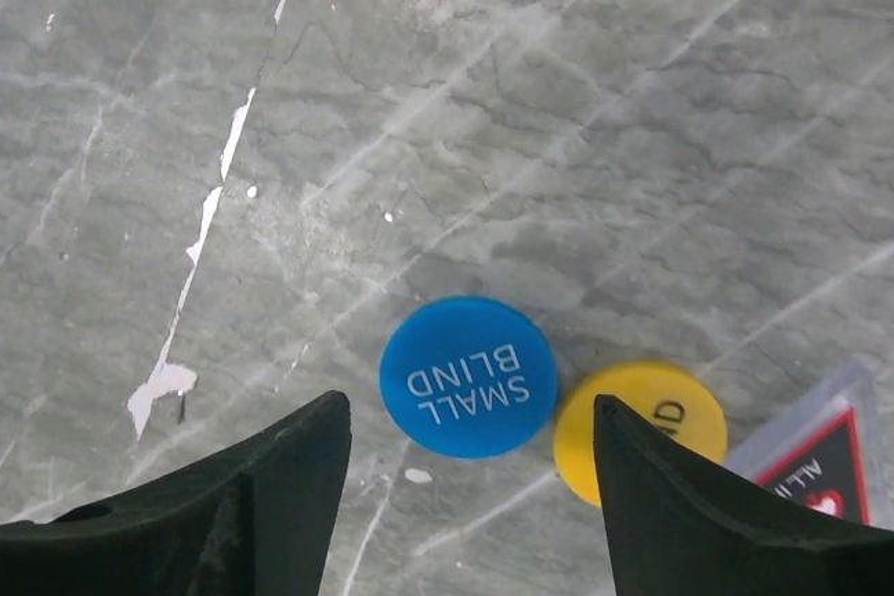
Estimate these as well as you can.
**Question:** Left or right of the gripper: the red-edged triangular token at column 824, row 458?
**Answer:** right

